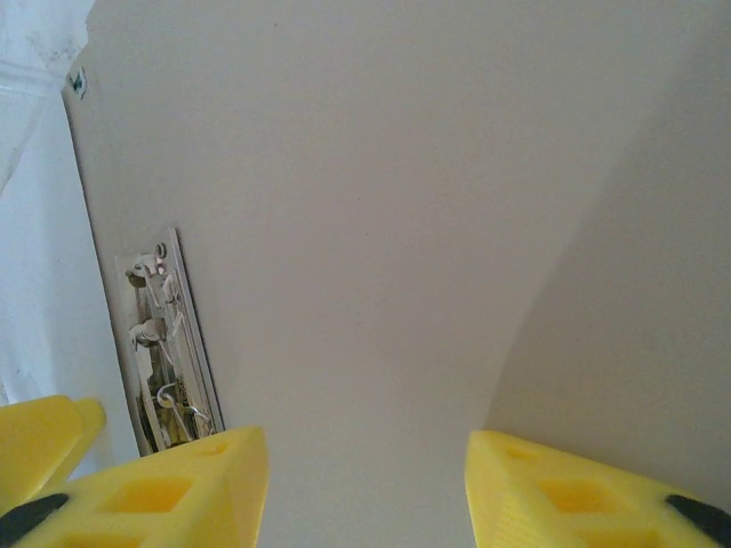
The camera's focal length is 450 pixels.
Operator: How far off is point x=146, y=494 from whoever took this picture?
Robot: About 7.1 cm
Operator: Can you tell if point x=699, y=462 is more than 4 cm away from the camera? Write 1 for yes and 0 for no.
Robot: 1
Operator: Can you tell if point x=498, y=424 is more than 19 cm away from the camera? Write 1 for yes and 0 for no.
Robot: 0
